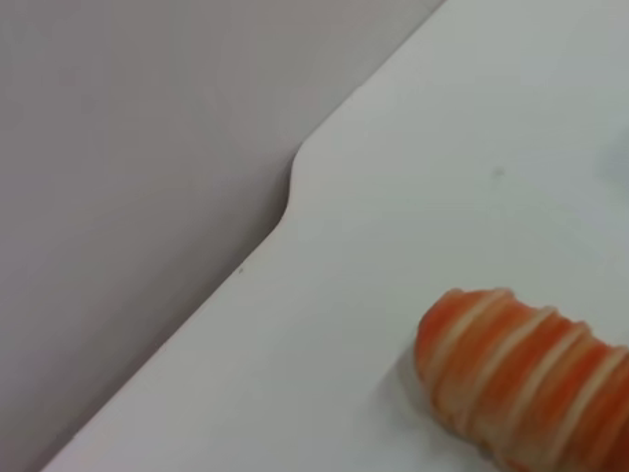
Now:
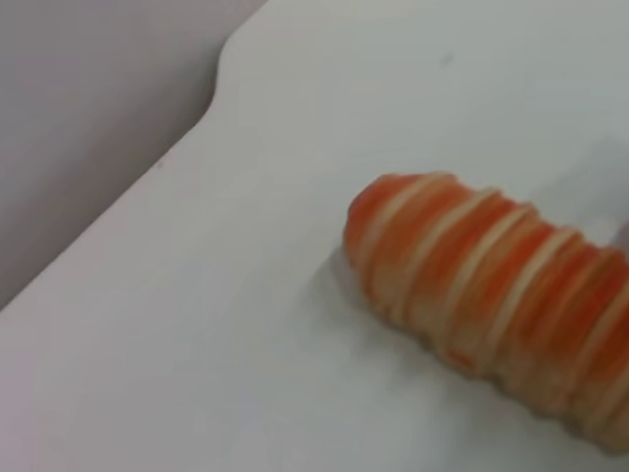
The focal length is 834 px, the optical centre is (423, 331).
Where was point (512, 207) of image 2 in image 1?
[569, 327]
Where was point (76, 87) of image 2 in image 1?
[167, 204]
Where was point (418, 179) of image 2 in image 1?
[481, 296]
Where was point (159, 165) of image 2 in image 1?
[237, 271]
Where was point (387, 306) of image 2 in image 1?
[452, 416]
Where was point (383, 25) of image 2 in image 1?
[440, 138]
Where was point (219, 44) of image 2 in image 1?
[291, 154]
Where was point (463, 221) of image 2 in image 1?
[524, 342]
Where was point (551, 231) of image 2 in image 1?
[605, 351]
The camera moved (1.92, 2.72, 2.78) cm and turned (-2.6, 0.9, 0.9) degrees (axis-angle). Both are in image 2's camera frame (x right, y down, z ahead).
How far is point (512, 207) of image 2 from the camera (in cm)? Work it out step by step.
Same point in image 1: (569, 327)
Lens distortion: small
Corrected for the turn = (569, 327) rotated by (2.6, -0.9, -0.9) degrees = (555, 287)
Parallax in y = 287 - 207 = 80 px
Pixels from centre = 287 - 331 = -44 px
Depth = (focal length · move down - pixels from centre · move ahead) / parallax = (834 · 2.72 - (-44) · 2.78) / 80 = (2268.48 - (-122.32)) / 80 = 2390.8 / 80 = 29.9 cm
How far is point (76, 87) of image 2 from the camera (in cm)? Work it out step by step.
Same point in image 1: (167, 204)
Lens distortion: small
Corrected for the turn = (167, 204) rotated by (2.6, -0.9, -0.9) degrees = (148, 168)
Parallax in y = 168 - 87 = 81 px
Pixels from centre = 168 - 331 = -163 px
Depth = (focal length · move down - pixels from centre · move ahead) / parallax = (834 · 2.72 - (-163) · 2.78) / 81 = (2268.48 - (-453.14)) / 81 = 2721.62 / 81 = 33.6 cm
